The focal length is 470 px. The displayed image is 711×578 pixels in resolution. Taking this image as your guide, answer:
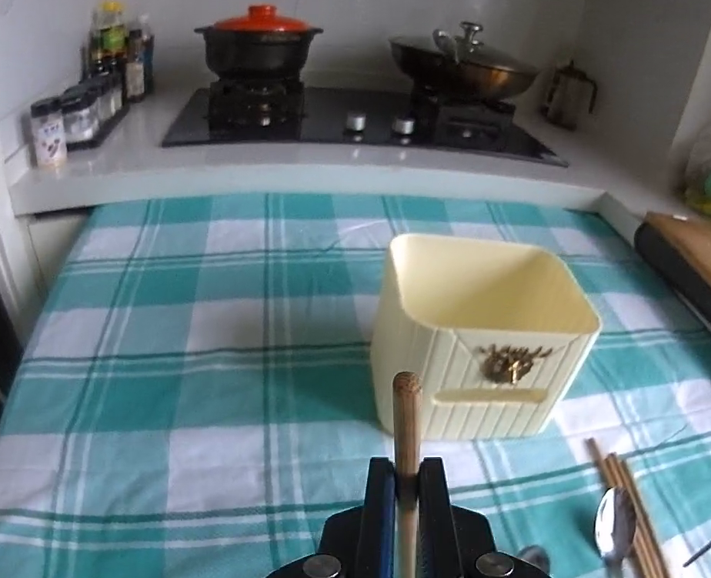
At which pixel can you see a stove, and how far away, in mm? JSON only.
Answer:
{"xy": [359, 121], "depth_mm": 804}

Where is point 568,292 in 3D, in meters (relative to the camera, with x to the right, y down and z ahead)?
(0.185, -0.001, 0.387)

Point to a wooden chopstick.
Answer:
(405, 425)

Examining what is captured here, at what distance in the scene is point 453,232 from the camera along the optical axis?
690 millimetres

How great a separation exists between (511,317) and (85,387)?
1.371 ft

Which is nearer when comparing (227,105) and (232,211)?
(232,211)

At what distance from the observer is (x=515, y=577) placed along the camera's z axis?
0.061m

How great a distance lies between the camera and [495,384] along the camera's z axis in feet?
1.130

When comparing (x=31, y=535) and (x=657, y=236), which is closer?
(x=31, y=535)

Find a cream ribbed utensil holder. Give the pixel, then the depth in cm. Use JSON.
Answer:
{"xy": [482, 334], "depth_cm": 31.3}

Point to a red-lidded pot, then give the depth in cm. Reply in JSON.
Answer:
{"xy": [259, 38], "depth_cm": 76.9}

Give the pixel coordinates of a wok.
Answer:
[463, 61]

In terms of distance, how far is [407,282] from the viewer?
1.407 feet

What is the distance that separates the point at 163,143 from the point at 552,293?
25.22 inches

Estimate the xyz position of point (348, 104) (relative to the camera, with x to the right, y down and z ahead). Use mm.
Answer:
(-23, -410, 1000)

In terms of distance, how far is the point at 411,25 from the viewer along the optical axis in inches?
43.41

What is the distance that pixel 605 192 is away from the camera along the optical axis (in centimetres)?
79.3

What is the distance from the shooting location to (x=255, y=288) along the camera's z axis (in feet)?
1.744

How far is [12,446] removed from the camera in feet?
1.062

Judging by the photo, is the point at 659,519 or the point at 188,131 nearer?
the point at 659,519

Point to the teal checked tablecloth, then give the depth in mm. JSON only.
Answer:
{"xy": [159, 380], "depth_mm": 409}

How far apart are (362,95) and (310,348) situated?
810 millimetres

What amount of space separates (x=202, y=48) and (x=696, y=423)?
49.08 inches
